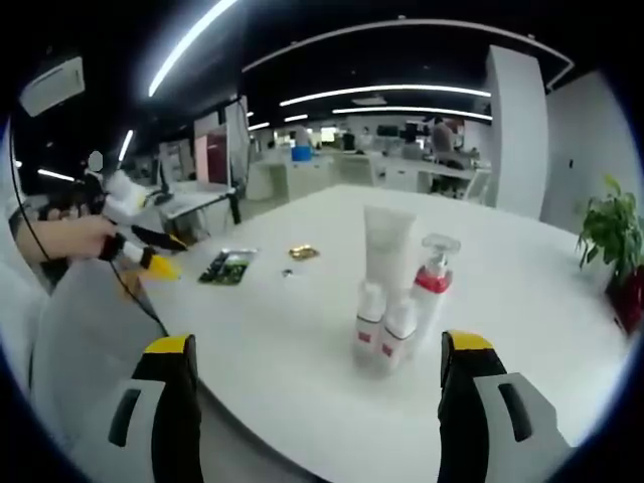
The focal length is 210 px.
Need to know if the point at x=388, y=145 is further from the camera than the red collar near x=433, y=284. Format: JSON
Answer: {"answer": true}
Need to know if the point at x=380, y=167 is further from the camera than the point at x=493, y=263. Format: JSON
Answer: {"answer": true}
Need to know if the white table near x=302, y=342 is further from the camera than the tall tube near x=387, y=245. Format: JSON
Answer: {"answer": true}
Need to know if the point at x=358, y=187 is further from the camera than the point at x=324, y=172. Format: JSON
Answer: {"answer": false}
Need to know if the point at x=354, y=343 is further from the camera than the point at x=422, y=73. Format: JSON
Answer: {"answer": false}
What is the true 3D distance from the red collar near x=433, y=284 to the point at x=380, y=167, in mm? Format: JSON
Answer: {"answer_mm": 2415}
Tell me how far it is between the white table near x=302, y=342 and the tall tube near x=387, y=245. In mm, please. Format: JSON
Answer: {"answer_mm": 187}
